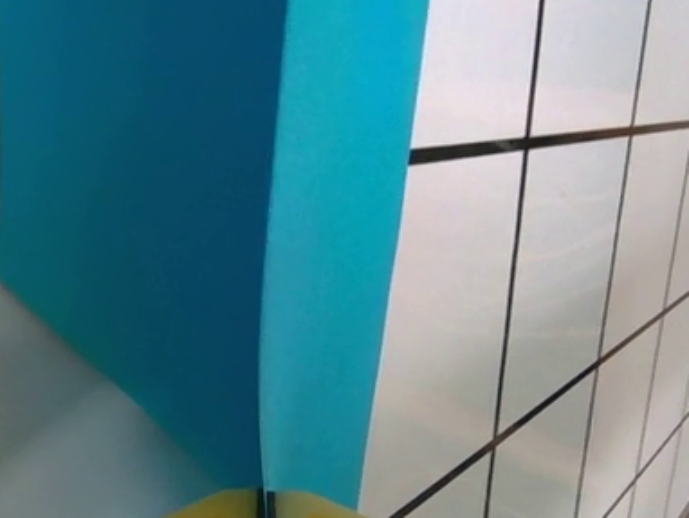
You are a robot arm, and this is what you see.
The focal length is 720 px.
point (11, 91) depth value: 0.087 meters.
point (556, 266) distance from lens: 0.263 meters.
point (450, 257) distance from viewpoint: 0.198 meters.
